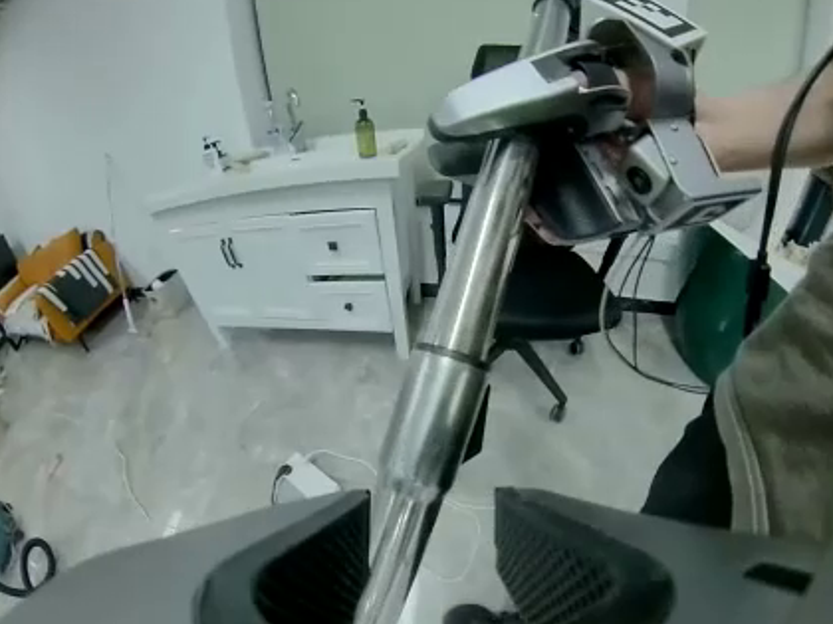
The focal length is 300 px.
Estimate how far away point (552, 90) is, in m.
0.104
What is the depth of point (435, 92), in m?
1.037
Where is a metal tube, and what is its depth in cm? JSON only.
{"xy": [439, 399], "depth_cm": 11.7}
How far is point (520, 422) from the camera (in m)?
1.063
